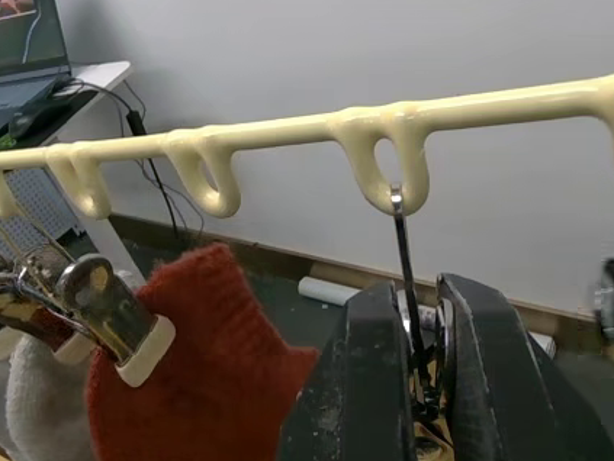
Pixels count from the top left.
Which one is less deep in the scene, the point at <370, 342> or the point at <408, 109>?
point at <370, 342>
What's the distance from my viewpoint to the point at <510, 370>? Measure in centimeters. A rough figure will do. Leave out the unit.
7
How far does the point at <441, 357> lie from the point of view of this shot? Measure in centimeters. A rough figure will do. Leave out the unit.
9
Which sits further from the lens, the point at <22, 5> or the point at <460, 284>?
point at <22, 5>
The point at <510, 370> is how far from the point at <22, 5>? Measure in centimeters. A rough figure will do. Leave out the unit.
124
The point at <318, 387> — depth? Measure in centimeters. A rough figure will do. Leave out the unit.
7
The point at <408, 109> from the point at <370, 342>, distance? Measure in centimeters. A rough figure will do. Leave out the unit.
5
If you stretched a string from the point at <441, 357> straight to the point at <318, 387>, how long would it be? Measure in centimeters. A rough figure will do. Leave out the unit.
3
